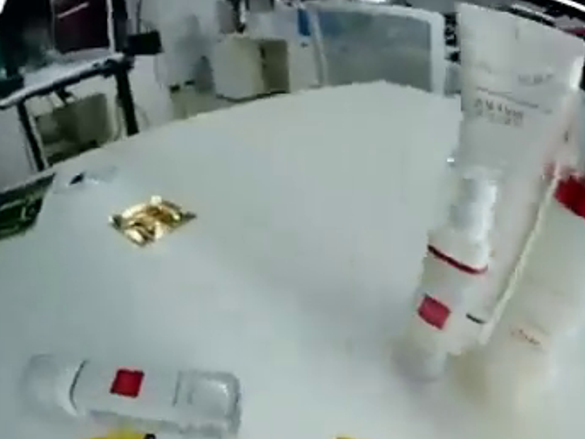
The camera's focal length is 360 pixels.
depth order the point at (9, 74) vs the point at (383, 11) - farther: point at (9, 74)
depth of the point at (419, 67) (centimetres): 99.4
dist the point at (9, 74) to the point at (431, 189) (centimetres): 157.4
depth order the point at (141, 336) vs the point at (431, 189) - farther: point at (431, 189)
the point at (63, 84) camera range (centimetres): 52.9
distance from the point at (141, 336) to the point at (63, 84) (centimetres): 56.2
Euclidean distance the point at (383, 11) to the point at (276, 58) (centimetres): 287.5
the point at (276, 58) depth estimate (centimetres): 353.7
